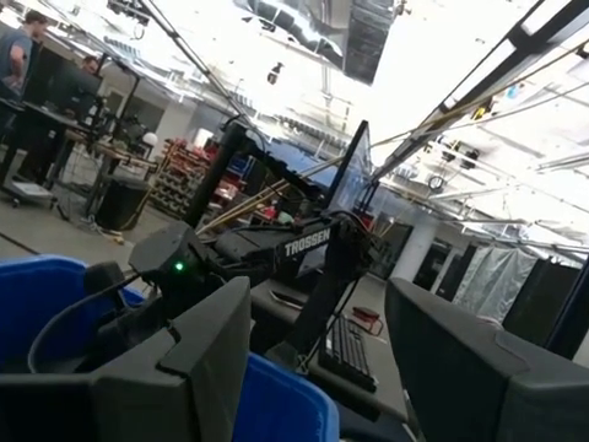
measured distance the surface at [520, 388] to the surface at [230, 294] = 59 mm.
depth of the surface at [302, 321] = 666 mm.
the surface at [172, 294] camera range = 448 mm.
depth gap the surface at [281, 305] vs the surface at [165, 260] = 583 mm.
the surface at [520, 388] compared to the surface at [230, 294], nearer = The surface at [520, 388].
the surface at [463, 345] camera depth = 69 mm.
